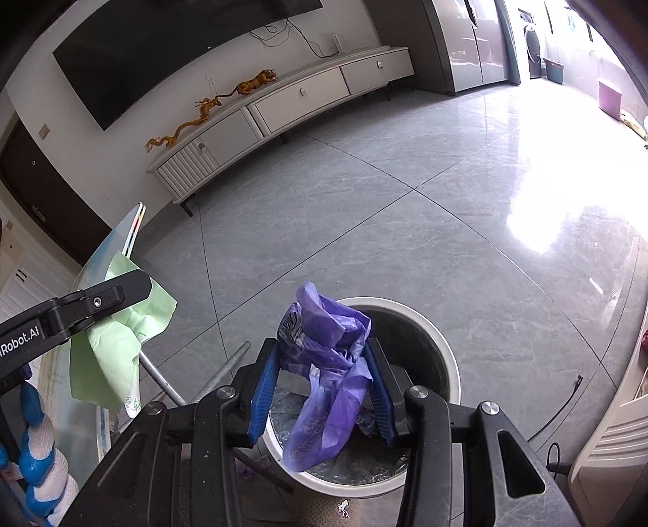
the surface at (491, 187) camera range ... 66 cm
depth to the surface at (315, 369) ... 10 cm
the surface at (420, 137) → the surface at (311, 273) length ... 85 cm
